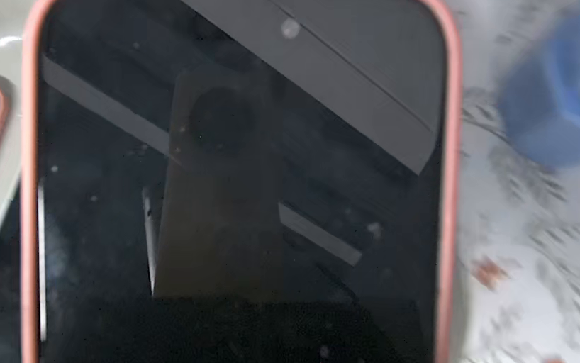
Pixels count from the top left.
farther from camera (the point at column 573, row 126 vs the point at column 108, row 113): the point at column 573, row 126
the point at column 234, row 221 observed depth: 79 mm
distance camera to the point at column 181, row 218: 78 mm
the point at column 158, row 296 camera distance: 78 mm
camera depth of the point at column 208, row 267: 79 mm
